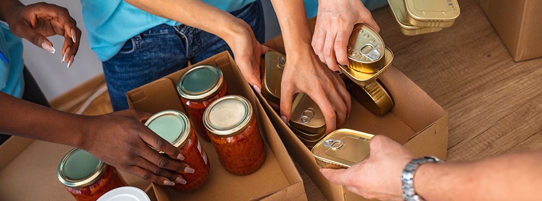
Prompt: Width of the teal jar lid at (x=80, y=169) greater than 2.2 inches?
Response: yes

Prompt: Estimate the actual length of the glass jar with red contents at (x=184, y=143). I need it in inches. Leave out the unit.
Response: 4.8

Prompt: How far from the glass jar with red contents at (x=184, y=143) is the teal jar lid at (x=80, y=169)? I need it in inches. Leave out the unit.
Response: 5.8

